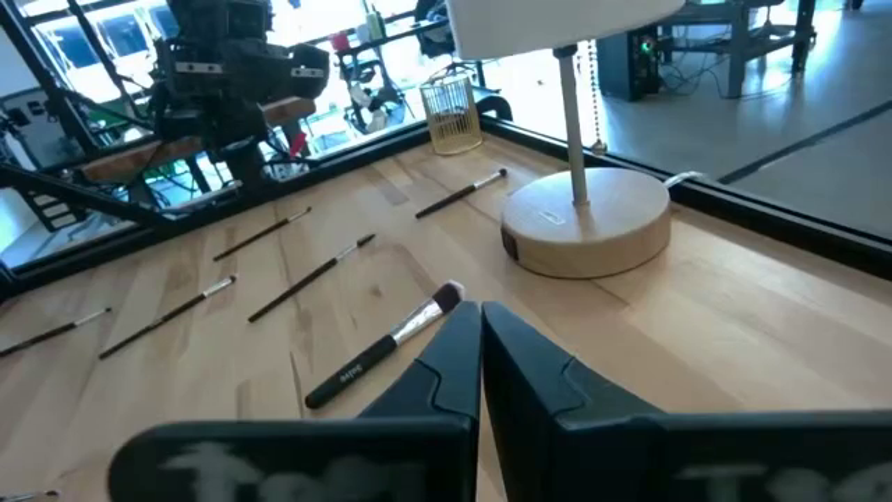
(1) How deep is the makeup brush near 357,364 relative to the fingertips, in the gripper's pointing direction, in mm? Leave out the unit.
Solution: 173
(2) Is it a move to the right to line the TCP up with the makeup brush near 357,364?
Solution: no
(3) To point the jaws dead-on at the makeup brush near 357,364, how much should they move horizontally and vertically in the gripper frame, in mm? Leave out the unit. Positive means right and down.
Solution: (-71, 134)
